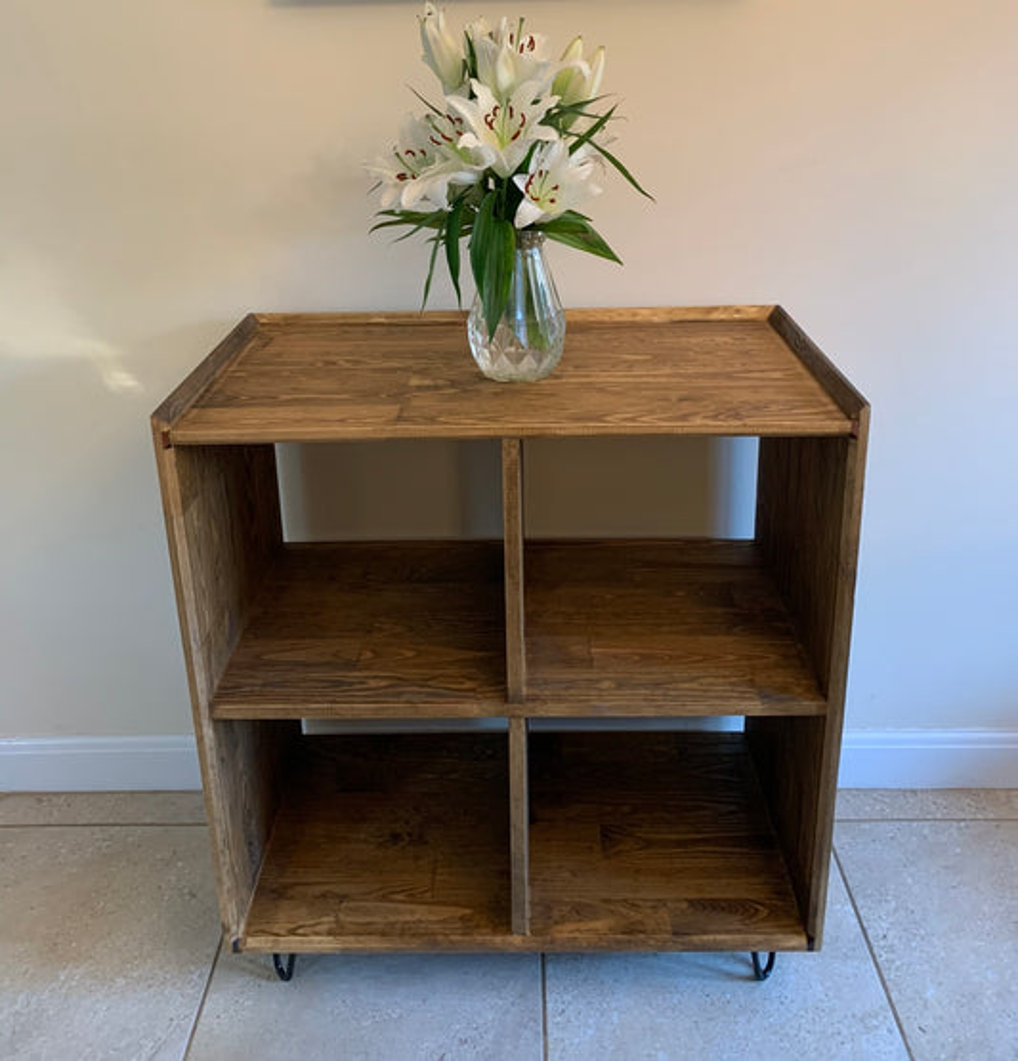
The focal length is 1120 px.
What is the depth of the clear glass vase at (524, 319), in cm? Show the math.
Edges: (522, 232), (521, 382)
Physical size ~ 18.9 cm
Size in the image = sqrt((522 - 521)**2 + (382 - 232)**2) = 150 px
Depth = focal length * physical size / size in the image = 1120 * 18.9 / 150 = 141.1 cm
